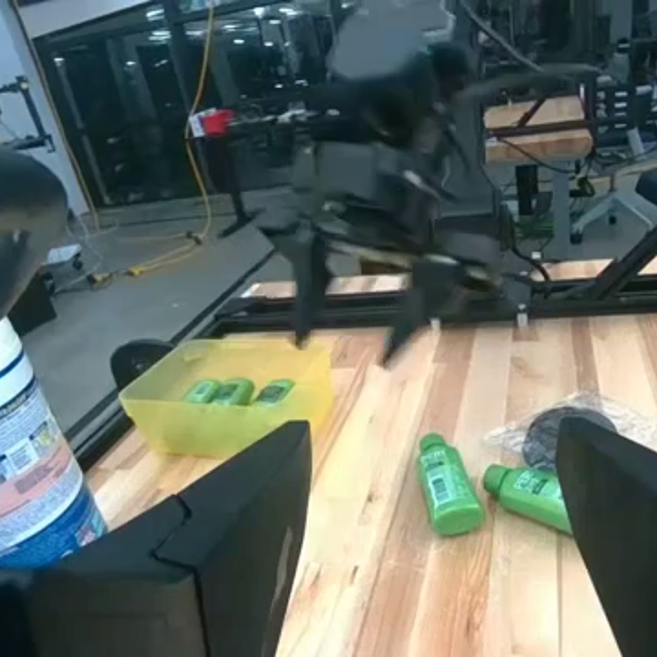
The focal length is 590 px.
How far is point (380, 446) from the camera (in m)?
0.550
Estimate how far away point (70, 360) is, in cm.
301.1
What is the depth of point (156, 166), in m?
4.962
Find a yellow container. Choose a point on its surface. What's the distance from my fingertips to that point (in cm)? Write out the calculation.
Where the fingertips would meet: at (441, 438), depth ≈ 11.0 cm
Yellow container: at (203, 429), depth ≈ 55.8 cm
Forward = object depth - fingertip depth = 55.8 - 11.0 = 44.8 cm
Right of the fingertips ≈ -18.3 cm
Down from the fingertips ≈ 7.1 cm
Straight-line distance = sqrt(forward^2 + right^2 + down^2) = sqrt(44.8^2 + (-18.3)^2 + 7.1^2) = 48.9 cm
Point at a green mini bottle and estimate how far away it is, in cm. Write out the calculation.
Location: (449, 495)
Opposite edges: (424, 491), (468, 476)
Apparent span = sqrt((468 - 424)^2 + (491 - 476)^2) = 46 px
True span ≈ 3.5 cm
Depth = focal length * true span / apparent span = 590 * 3.5 / 46 = 44.9 cm
